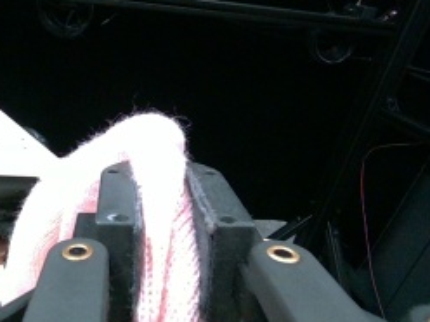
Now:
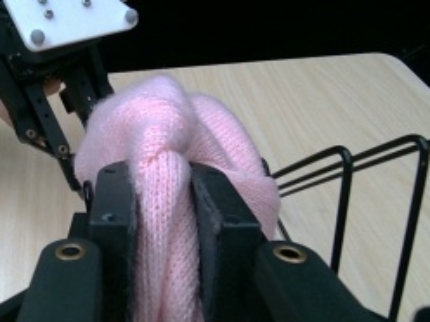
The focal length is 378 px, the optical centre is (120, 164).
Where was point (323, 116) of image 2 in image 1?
hidden
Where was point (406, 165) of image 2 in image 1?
out of view
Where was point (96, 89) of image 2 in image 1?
hidden
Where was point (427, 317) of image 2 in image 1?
on the gripper
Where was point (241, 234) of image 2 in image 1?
on the gripper
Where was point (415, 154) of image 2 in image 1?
hidden
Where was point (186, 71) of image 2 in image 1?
hidden
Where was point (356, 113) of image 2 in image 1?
hidden
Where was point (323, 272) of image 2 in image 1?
on the gripper
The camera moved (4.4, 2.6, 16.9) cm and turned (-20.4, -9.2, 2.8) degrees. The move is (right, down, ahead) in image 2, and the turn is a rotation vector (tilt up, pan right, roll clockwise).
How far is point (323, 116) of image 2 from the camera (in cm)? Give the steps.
Match in image 1: hidden, so can't triangulate
Estimated depth ≈ 42.3 cm
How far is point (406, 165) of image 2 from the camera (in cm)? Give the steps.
Match in image 1: out of view, so can't triangulate
Estimated depth ≈ 37.3 cm
